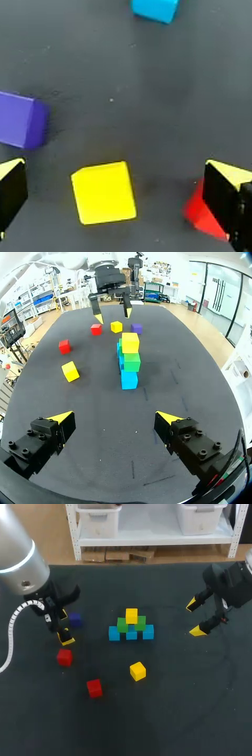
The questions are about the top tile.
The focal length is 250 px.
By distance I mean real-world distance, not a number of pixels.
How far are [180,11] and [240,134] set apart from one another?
0.102 metres

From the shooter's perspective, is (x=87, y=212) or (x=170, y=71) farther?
(x=170, y=71)

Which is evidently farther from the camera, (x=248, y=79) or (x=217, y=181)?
(x=248, y=79)

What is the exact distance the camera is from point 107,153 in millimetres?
162

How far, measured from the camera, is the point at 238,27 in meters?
0.167

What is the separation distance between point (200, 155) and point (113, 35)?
0.104m

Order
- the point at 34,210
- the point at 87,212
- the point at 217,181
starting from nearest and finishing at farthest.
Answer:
the point at 217,181 < the point at 87,212 < the point at 34,210

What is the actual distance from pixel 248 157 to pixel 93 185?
0.109m

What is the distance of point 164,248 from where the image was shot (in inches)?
6.21

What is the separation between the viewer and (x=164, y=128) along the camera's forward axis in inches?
6.40

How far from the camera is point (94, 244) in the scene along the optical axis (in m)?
0.158

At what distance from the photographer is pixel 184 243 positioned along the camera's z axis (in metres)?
0.158

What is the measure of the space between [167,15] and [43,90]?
0.101m

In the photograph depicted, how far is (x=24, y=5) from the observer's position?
0.550 ft

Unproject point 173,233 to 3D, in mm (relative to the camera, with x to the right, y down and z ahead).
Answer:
(33, 77, 158)

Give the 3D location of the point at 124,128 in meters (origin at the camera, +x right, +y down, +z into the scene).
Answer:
(-0.001, 0.002, 0.163)

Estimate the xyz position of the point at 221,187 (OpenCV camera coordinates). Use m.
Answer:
(0.039, 0.027, 0.095)

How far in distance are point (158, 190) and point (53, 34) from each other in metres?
0.134

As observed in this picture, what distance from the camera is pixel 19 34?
16.6cm

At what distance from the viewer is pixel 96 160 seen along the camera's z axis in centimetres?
16.2

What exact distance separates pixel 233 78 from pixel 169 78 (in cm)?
4.9

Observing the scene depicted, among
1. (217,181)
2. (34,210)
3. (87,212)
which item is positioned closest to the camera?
(217,181)

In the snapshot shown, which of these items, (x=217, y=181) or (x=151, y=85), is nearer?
(x=217, y=181)
